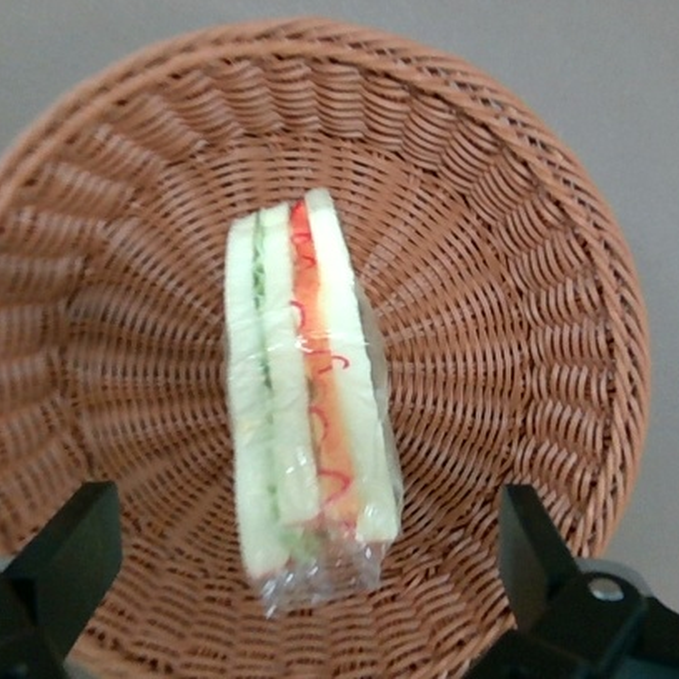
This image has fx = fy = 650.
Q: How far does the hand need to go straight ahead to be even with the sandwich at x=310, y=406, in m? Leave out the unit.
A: 0.042
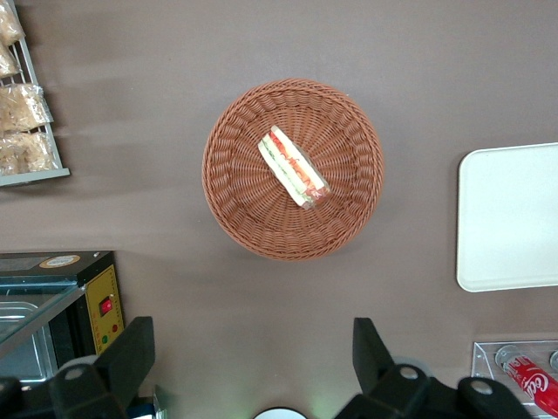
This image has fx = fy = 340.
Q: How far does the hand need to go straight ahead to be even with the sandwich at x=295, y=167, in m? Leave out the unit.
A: 0.352
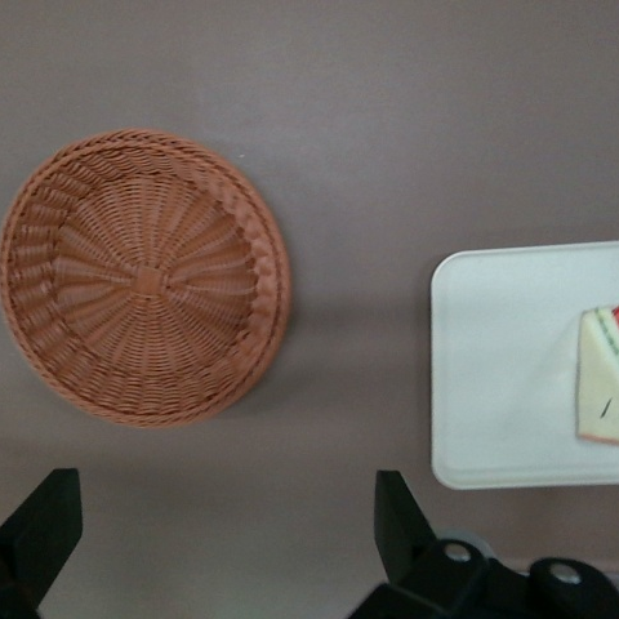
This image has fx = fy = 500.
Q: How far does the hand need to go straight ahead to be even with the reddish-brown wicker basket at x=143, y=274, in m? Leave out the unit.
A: 0.372
